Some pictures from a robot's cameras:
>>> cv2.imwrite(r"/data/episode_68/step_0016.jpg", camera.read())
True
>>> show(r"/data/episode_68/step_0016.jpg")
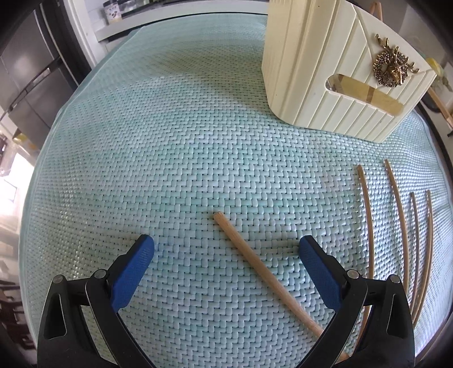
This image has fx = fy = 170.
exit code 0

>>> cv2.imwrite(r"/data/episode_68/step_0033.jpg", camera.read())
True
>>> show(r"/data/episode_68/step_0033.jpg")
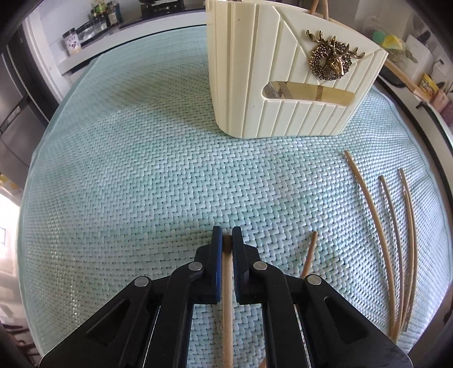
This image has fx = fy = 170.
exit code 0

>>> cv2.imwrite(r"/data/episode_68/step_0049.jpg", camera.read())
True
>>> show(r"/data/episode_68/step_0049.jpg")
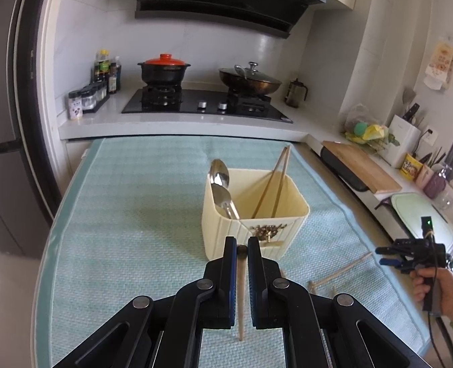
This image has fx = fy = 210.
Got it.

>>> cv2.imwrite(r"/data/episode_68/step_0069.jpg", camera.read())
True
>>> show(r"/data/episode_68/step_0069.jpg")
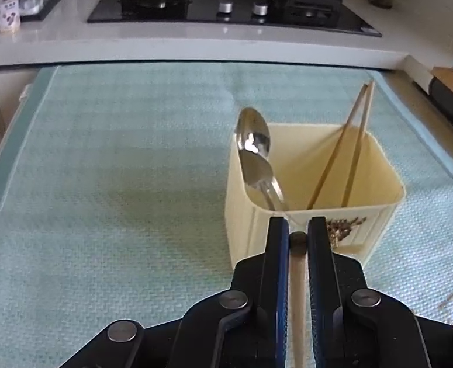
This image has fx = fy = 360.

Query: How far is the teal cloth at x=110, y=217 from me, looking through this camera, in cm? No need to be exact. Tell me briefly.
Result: Roughly 44 cm from the viewpoint.
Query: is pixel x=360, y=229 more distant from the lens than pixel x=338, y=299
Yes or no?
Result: yes
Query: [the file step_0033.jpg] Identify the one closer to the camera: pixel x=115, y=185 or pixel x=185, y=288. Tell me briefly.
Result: Should be pixel x=185, y=288.
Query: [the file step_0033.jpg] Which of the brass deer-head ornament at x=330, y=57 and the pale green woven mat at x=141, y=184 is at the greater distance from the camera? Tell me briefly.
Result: Probably the pale green woven mat.
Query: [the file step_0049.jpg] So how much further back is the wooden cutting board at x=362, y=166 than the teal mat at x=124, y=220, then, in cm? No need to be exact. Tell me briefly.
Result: 24 cm behind.
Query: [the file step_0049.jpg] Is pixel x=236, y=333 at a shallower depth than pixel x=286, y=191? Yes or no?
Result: yes
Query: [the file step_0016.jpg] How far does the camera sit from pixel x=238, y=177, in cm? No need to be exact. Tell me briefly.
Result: Roughly 13 cm from the viewpoint.
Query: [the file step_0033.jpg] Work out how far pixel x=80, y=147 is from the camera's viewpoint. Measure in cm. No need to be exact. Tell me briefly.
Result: Roughly 17 cm.
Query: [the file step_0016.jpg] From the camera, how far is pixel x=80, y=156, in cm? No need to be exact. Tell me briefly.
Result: It's roughly 14 cm from the lens.
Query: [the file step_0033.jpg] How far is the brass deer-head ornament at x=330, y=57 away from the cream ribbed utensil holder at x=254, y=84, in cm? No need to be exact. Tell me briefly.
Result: Around 6 cm.
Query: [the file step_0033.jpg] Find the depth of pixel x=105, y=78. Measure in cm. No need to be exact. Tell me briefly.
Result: Depth: 25 cm.
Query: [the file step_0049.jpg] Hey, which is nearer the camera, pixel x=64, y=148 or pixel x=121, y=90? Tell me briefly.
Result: Pixel x=64, y=148.
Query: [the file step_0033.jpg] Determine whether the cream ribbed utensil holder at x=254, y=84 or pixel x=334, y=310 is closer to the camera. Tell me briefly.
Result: Pixel x=334, y=310 is nearer.
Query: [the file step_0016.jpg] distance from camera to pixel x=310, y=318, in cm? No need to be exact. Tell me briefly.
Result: Roughly 9 cm from the viewpoint.
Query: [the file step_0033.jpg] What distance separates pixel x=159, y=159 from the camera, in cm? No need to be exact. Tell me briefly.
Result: 16 cm or so.
